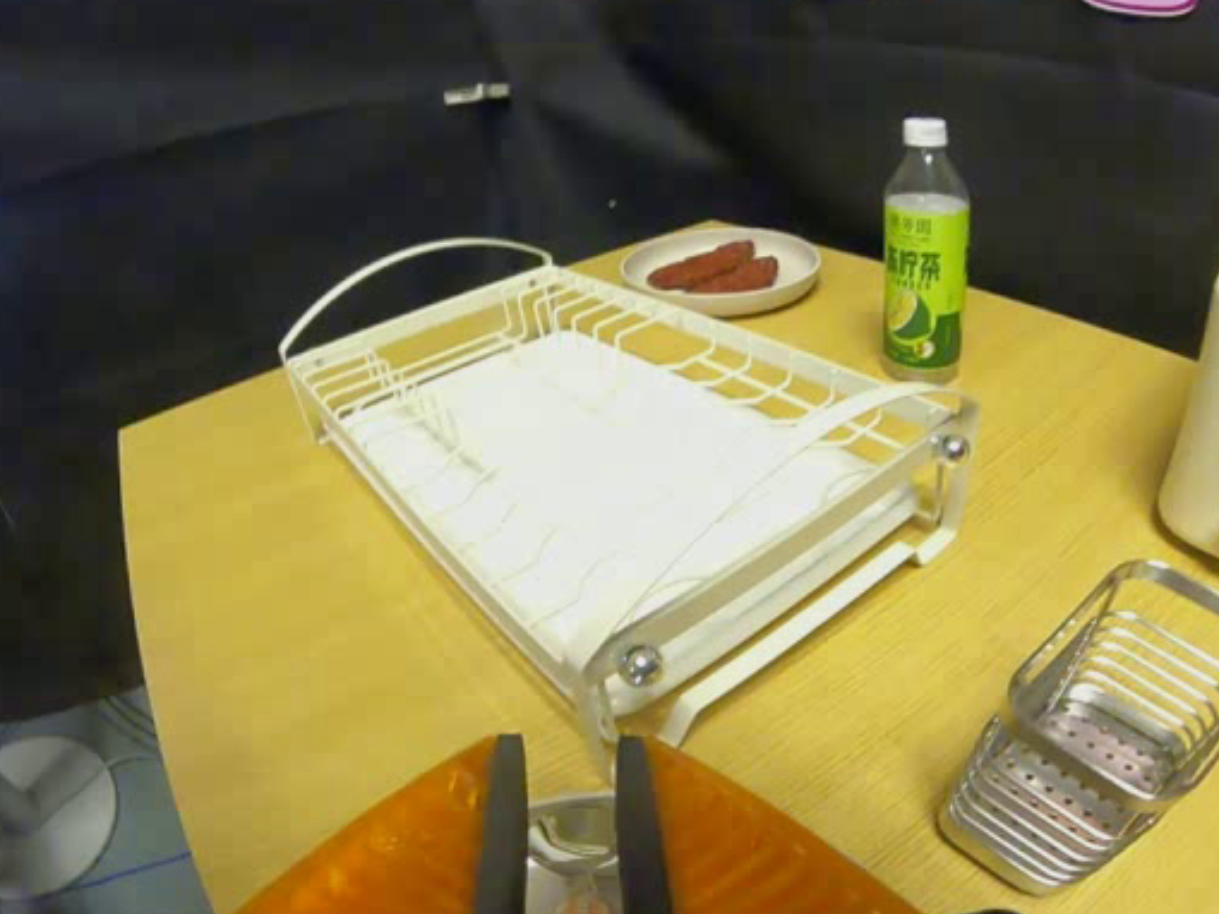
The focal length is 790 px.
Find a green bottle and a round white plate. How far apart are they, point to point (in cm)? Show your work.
Green bottle: pixel (927, 207), depth ≈ 46.9 cm
Round white plate: pixel (692, 243), depth ≈ 82.6 cm
Offset in the image plane ≈ 12.9 cm
Depth offset = 82.6 − 46.9 = 35.7 cm
Total distance = √(offset in the image plane² + depth offset²) = √(12.9² + 35.7²) = 38.0 cm
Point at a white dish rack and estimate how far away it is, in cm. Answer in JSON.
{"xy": [649, 476], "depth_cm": 47.3}
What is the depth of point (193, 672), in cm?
38.9
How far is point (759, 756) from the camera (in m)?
0.296
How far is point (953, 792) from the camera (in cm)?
23.3
